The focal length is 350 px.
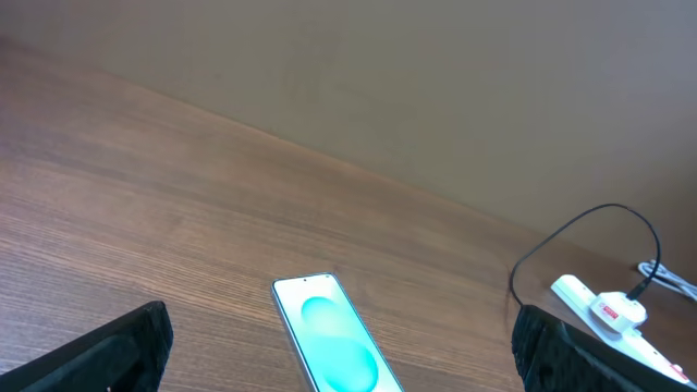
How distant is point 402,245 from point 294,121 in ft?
0.917

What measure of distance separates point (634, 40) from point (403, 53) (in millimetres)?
362

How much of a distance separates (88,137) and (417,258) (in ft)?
1.387

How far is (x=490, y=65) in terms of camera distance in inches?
22.01

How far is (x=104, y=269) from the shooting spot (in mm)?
274

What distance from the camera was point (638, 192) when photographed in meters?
0.687

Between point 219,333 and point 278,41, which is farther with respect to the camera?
point 278,41

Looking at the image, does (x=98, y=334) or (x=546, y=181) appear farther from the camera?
(x=546, y=181)

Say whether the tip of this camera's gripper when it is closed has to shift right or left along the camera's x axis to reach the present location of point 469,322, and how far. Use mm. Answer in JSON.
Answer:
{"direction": "right", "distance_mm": 138}

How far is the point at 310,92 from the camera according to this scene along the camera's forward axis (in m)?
0.572

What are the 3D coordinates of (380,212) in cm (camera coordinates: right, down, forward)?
(4.7, 2.4, 52.9)

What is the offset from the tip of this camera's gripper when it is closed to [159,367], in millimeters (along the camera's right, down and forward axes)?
(-47, 10, -7)

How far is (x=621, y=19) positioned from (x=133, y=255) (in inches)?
28.09

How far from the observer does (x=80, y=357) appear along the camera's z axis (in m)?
0.063

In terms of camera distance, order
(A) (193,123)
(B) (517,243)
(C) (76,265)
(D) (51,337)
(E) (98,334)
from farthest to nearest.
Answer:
(B) (517,243) → (A) (193,123) → (C) (76,265) → (D) (51,337) → (E) (98,334)

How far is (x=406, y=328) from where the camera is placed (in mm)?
351

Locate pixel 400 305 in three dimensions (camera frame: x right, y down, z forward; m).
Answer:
(0.054, 0.115, 0.375)

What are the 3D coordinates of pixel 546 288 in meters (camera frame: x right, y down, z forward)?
(0.303, 0.140, 0.538)

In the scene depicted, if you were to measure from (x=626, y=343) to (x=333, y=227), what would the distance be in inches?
16.26

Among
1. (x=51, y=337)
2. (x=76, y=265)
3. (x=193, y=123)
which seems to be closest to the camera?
(x=51, y=337)

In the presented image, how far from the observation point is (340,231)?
0.446m

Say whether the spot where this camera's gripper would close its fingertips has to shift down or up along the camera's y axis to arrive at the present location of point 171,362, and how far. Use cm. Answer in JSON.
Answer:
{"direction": "down", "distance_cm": 7.8}

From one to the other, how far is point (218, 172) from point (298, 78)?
0.696 feet

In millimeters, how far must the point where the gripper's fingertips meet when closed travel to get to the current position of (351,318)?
239

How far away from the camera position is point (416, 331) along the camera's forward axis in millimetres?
352

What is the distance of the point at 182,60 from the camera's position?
54.2cm

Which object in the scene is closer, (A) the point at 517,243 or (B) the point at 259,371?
(B) the point at 259,371
